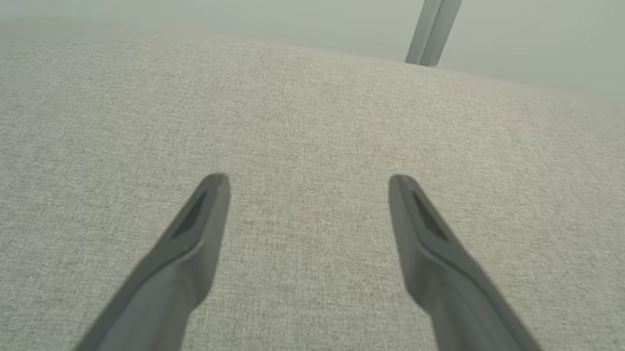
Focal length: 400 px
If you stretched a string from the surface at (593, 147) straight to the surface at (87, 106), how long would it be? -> 0.40 m
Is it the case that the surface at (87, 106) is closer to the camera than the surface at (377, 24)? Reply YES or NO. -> YES
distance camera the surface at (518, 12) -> 0.68 m
